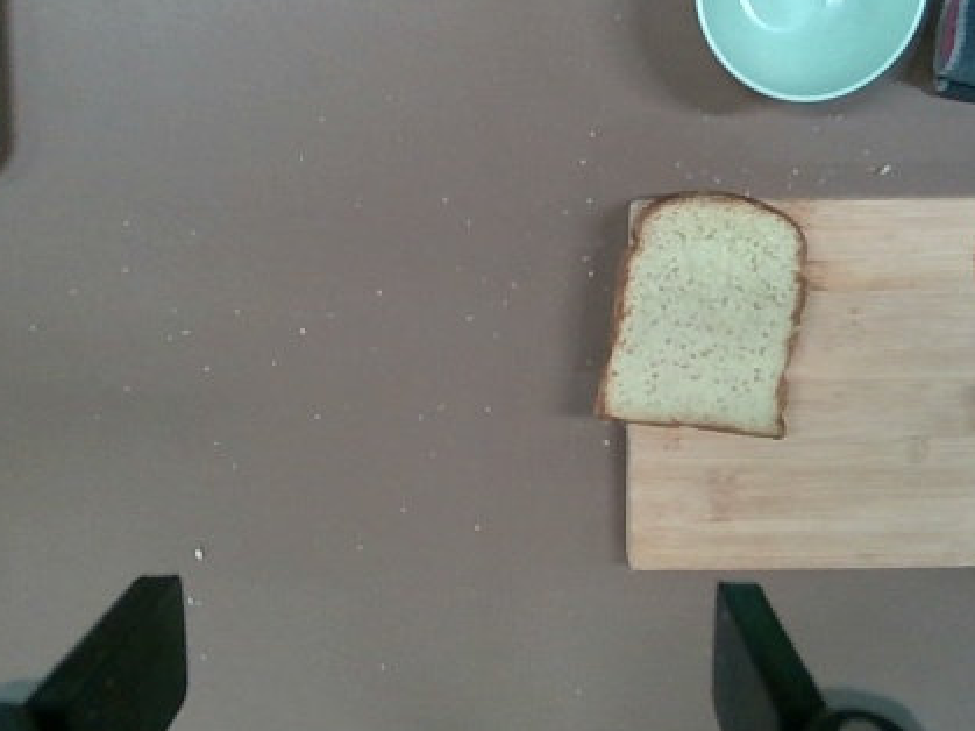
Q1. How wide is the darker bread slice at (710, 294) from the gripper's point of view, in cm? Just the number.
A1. 10.6

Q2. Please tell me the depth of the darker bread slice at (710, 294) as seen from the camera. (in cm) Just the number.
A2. 51.9

